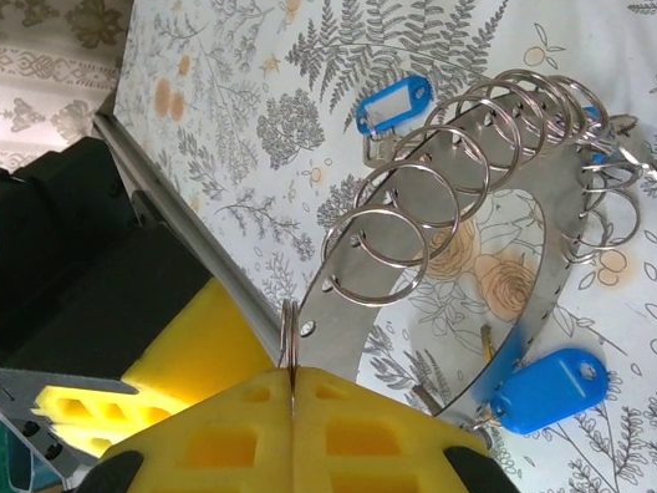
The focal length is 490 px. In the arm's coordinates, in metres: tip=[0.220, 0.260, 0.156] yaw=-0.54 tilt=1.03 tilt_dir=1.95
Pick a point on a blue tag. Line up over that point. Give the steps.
Blue tag: pixel (563, 384)
Spot straight below the gripper: (596, 324)
Gap right in the image: about -0.012 m
Gap up in the image: about -0.023 m
Image right, in the arm's axes = (cos(yaw), sin(yaw)) = (cos(-0.54), sin(-0.54)) = (0.858, -0.514)
Image up, in the arm's axes = (-sin(yaw), cos(yaw)) = (0.514, 0.858)
Move = gap right * image right + gap up * image up = -0.012 * (0.858, -0.514) + (-0.023) * (0.514, 0.858) = (-0.022, -0.014) m
Target = tip + move = (0.220, 0.260) + (-0.022, -0.014) = (0.198, 0.246) m
Length of the move = sqrt((-0.022)^2 + (-0.014)^2) = 0.026 m
Lined up before the move (within 0.02 m)? 0.026 >= 0.02, so no
